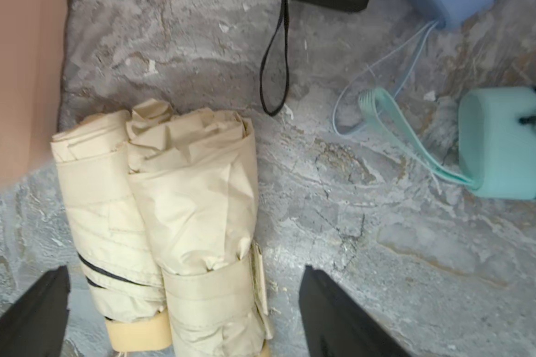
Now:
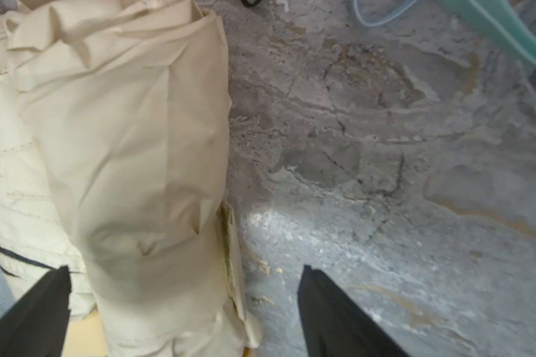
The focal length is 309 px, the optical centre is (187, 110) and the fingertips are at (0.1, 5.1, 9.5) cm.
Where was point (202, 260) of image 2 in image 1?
[241, 276]
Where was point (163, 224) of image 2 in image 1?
[221, 252]
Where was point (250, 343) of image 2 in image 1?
[267, 336]
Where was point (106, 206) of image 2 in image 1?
[190, 240]
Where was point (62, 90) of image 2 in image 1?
[171, 173]
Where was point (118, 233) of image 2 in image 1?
[195, 257]
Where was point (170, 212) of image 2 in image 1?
[226, 245]
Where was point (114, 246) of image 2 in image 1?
[191, 265]
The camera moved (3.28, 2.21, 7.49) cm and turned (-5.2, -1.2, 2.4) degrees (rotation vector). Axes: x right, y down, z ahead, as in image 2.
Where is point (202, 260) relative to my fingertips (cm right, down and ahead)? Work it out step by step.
Match in image 1: (241, 276)
Lens distortion: small
Without the rotation = (241, 276) rotated by (5.2, 1.2, -2.4) degrees = (251, 240)
Disparity in x = 251 - 202 = 49 px
Pixels from centre = 251 - 187 = 64 px
Depth = (focal length × move right - pixels from centre × move ahead) / disparity = (309 × 3.28 - 64 × 7.49) / 49 = (1013.52 - 479.36) / 49 = 534.16 / 49 = 10.9 cm
Right of the camera ≈ 0.5 cm
Down from the camera ≈ 4.9 cm
From the fingertips = (right, down, depth) - fingertips = (0.5, 4.9, 10.9) - (0.1, 5.1, 9.5) = (0.4, -0.2, 1.4) cm
Between the fingers? maybe
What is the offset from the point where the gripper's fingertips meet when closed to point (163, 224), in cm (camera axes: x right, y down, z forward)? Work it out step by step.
Match in image 1: (221, 252)
Lens distortion: small
Without the rotation = (221, 252) rotated by (5.2, 1.2, -2.4) degrees = (231, 218)
Disparity in x = 231 - 163 = 68 px
Pixels from centre = 231 - 187 = 44 px
Depth = (focal length × move right - pixels from centre × move ahead) / disparity = (309 × 3.28 - 44 × 7.49) / 68 = (1013.52 - 329.56) / 68 = 683.96 / 68 = 10.1 cm
Right of the camera ≈ -0.8 cm
Down from the camera ≈ 3.4 cm
From the fingertips = (right, down, depth) - fingertips = (-0.8, 3.4, 10.1) - (0.1, 5.1, 9.5) = (-0.9, -1.7, 0.6) cm
Between the fingers? maybe
